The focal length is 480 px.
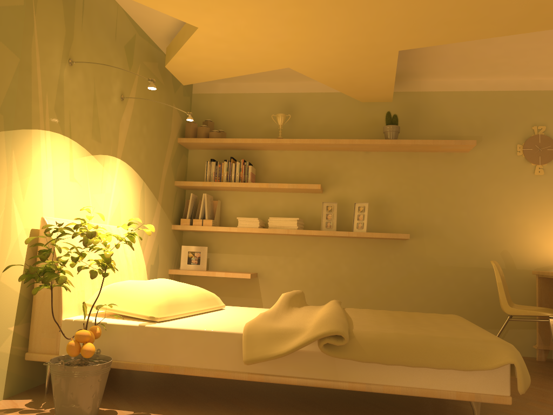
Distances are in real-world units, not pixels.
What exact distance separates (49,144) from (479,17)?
2496 mm

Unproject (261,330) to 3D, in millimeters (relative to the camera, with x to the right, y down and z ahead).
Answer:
(-70, 561, 2188)

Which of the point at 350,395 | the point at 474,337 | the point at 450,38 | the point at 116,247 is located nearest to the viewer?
the point at 474,337

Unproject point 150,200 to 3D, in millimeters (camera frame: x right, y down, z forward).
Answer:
(-1017, -59, 3862)

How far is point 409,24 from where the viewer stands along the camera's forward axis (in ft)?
9.37

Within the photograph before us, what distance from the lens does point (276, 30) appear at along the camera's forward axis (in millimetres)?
3012

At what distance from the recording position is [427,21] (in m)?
2.81

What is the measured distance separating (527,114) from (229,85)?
274 centimetres

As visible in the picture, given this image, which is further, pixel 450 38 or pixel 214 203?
pixel 214 203

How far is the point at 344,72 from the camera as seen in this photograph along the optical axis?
3.65 m

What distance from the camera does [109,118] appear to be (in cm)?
320

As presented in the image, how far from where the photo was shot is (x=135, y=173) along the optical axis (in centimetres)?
358

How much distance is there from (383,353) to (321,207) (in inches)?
96.1

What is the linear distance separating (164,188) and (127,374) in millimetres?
1728

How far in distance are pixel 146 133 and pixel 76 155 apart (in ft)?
3.20

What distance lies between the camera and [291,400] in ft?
8.19

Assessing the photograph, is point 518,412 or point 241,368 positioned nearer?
point 241,368

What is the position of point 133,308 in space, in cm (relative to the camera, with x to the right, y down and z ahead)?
(-73, 52, 246)

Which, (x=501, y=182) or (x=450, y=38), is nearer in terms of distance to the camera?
(x=450, y=38)

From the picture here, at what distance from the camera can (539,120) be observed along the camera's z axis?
13.8ft

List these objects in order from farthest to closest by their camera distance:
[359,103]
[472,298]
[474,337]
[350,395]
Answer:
[359,103]
[472,298]
[350,395]
[474,337]

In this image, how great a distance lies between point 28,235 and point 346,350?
5.50ft

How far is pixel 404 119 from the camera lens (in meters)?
4.39
